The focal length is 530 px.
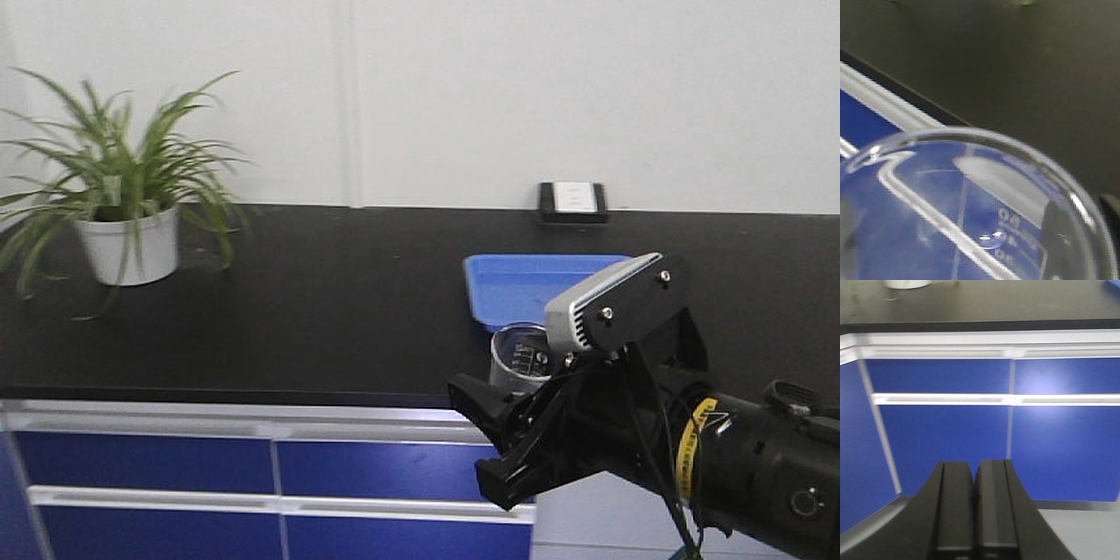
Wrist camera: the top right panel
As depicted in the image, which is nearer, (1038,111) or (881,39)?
(1038,111)

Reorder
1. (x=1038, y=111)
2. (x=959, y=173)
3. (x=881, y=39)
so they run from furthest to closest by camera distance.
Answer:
(x=881, y=39)
(x=1038, y=111)
(x=959, y=173)

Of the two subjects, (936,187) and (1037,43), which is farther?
(1037,43)

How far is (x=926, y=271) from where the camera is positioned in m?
0.123

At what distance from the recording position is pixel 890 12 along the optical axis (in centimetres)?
88.9

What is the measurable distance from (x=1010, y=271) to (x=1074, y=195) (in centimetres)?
2.3

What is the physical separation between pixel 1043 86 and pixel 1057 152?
5.80 inches

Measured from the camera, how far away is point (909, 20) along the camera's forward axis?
2.856ft

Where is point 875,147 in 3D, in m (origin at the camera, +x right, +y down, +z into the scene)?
(-0.023, 0.002, 0.114)

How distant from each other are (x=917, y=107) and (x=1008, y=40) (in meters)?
0.225

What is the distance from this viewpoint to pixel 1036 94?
2.391 ft

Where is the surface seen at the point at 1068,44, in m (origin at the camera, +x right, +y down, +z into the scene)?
(0.144, -0.157, 0.866)

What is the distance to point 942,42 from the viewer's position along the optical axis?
0.821 m

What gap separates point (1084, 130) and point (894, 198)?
1.886 ft

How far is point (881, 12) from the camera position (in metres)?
0.885

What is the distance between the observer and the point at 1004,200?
107 mm

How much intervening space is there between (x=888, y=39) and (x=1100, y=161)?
1.257 ft

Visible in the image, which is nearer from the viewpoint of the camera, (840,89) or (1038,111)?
(1038,111)

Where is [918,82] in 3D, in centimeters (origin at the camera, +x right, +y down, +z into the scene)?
(-8.4, -7.9, 72.1)

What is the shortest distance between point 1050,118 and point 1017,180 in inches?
22.98

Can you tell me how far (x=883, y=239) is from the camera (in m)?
0.119

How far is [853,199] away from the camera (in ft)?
0.370

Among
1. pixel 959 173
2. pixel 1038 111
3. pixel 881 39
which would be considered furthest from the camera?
pixel 881 39
